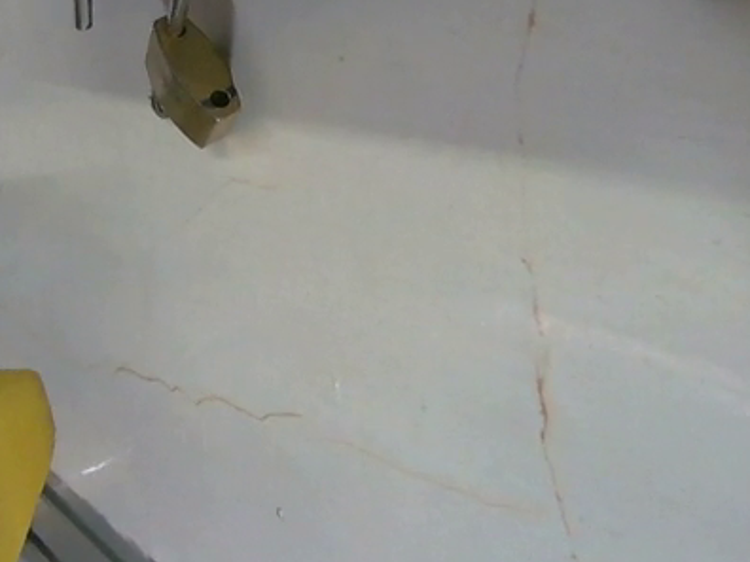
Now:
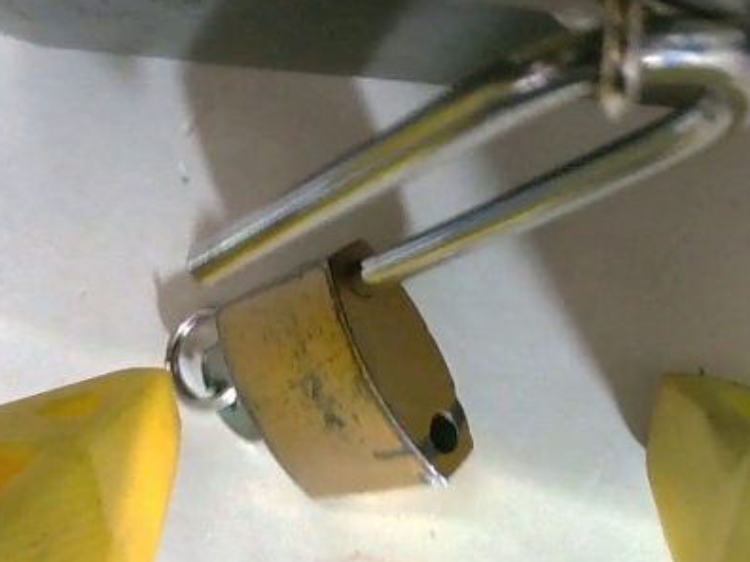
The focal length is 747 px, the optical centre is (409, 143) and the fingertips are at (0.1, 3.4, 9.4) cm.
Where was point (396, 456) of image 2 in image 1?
[198, 111]
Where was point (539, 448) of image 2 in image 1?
[293, 112]
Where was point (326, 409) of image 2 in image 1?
[173, 94]
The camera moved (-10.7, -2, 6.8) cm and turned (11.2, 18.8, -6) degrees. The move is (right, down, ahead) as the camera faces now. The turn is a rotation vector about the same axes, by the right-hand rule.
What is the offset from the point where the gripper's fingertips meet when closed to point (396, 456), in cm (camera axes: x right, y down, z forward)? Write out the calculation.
Match in image 1: (198, 111)
Lens distortion: small
With the camera's turn undone = (198, 111) rotated by (-11.2, -18.8, 6) degrees = (-112, 226)
Disparity in x = -112 − 396 = -508 px
Pixels from centre = -112 − 409 = -521 px
Depth = (focal length × move right − pixels from centre × move ahead) ÷ disparity = (747 × (-10.7) − (-521) × 6.8) ÷ (-508) = (-7992.9 − (-3542.8)) ÷ (-508) = -4450.1 ÷ (-508) = 8.8 cm
Right of the camera = (x − centre x) × depth ÷ focal length = (396 − 409) × 8.8 ÷ 747 = -0.2 cm
Down from the camera = (y − centre y) × depth ÷ focal length = (456 − 143) × 8.8 ÷ 747 = 3.7 cm
From the fingertips = (right, down, depth) − fingertips = (-0.2, 3.7, 8.8) − (0.1, 3.4, 9.4) = (-0.3, 0.3, -0.6) cm
Would closing now pinch that exact spot? yes
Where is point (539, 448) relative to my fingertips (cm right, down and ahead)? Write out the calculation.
Match in image 1: (293, 112)
Lens distortion: small
With the camera's turn undone = (293, 112) rotated by (-11.2, -18.8, 6) degrees = (11, 237)
Disparity in x = 11 − 539 = -528 px
Pixels from centre = 11 − 409 = -398 px
Depth = (focal length × move right − pixels from centre × move ahead) ÷ disparity = (747 × (-10.7) − (-398) × 6.8) ÷ (-528) = (-7992.9 − (-2706.4)) ÷ (-528) = -5286.5 ÷ (-528) = 10.0 cm
Right of the camera = (x − centre x) × depth ÷ focal length = (539 − 409) × 10.0 ÷ 747 = 1.7 cm
Down from the camera = (y − centre y) × depth ÷ focal length = (448 − 143) × 10.0 ÷ 747 = 4.1 cm
From the fingertips = (right, down, depth) − fingertips = (1.7, 4.1, 10.0) − (0.1, 3.4, 9.4) = (1.6, 0.7, 0.6) cm
Would closing now pinch that exact spot? yes
